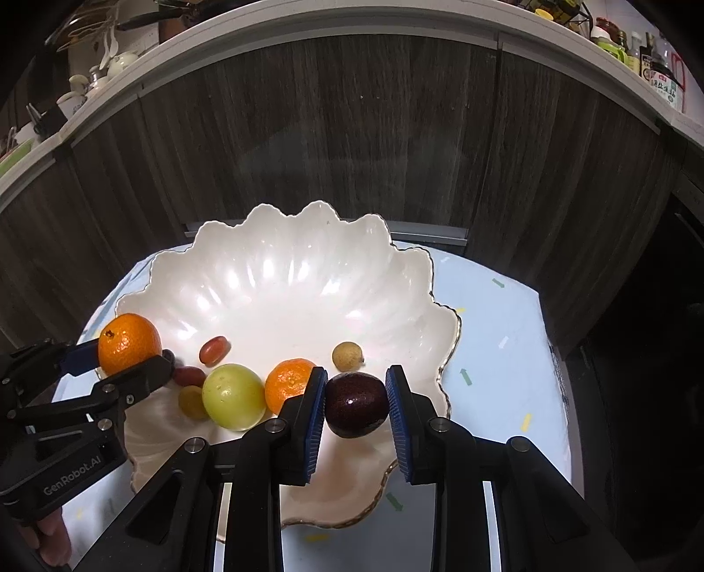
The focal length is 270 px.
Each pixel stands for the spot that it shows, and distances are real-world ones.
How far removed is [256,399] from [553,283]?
594mm

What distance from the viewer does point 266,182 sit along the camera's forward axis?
0.41 m

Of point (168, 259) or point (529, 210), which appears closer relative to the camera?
point (168, 259)

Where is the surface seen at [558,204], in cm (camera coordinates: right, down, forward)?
(34.8, -16.9, 34.8)

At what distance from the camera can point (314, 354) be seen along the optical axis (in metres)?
0.23

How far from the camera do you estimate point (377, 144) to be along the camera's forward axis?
0.35m

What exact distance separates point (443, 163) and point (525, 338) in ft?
0.91

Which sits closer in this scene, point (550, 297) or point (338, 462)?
point (338, 462)

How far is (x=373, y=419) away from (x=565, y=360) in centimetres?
78.6

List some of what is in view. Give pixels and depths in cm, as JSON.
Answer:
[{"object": "small mandarin", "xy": [288, 383], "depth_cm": 16.8}, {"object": "dark plum", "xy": [357, 403], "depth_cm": 10.2}, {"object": "green fruit", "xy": [232, 396], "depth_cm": 15.7}, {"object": "white scalloped bowl", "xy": [290, 281], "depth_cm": 26.9}, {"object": "longan", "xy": [347, 354], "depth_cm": 20.0}]

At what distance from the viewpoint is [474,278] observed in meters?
0.27

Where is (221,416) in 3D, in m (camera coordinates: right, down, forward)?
(-0.091, 0.077, 0.158)

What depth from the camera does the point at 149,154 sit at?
0.36 metres

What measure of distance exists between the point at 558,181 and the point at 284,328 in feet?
1.51

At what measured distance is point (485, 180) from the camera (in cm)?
35.5

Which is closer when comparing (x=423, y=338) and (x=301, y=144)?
(x=423, y=338)

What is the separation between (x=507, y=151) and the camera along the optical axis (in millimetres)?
311

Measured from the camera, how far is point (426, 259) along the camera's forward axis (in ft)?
0.64
